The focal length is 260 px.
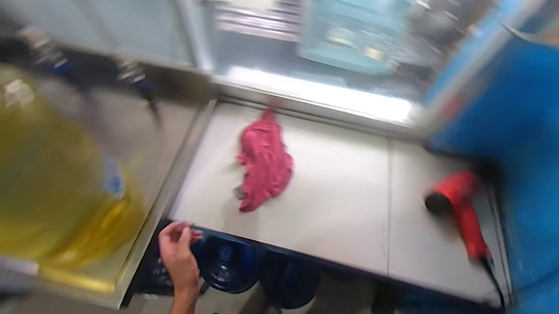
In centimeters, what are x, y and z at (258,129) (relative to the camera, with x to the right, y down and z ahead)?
(-6.6, -8.5, 80.1)

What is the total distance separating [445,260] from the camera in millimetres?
651

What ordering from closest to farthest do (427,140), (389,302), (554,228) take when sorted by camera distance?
(554,228) < (427,140) < (389,302)

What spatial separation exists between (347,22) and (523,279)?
2.373ft

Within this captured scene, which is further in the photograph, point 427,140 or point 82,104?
point 82,104

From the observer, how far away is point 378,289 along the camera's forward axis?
1304 millimetres

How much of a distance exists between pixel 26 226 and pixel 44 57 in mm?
460

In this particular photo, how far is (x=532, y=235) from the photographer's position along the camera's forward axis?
0.616 meters

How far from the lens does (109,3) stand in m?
0.618

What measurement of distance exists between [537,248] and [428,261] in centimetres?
23.0

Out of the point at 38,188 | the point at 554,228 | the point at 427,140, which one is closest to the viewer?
the point at 38,188

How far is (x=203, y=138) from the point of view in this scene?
30.91 inches

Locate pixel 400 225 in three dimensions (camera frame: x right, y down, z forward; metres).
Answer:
(0.326, 0.185, 0.695)

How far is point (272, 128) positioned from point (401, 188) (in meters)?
0.420

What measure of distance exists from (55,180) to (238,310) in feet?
3.524

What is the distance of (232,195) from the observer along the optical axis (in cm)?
70.9

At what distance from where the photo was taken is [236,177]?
0.736 meters

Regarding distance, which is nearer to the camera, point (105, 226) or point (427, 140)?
point (105, 226)

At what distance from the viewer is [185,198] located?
706mm

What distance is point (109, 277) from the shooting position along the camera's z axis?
1.880ft

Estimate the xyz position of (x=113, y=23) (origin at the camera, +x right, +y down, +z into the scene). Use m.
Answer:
(-0.419, -0.336, 0.651)

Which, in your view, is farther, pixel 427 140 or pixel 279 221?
pixel 427 140

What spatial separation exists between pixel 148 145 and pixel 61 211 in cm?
24.8
